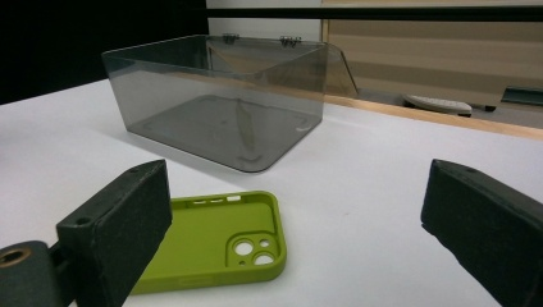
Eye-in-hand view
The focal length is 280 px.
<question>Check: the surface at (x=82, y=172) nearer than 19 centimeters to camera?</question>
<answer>no</answer>
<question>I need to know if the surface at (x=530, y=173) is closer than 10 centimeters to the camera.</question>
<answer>no</answer>
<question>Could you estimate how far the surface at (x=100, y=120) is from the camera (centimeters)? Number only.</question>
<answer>40.2</answer>
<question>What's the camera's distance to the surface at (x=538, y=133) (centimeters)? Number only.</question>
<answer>37.1</answer>
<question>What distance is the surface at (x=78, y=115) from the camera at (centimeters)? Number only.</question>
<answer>42.2</answer>
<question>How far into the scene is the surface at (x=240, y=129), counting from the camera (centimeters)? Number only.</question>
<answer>24.9</answer>
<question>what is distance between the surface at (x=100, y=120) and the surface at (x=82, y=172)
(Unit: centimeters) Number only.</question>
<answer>14.6</answer>
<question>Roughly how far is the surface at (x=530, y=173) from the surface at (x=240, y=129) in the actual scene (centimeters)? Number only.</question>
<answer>27.2</answer>
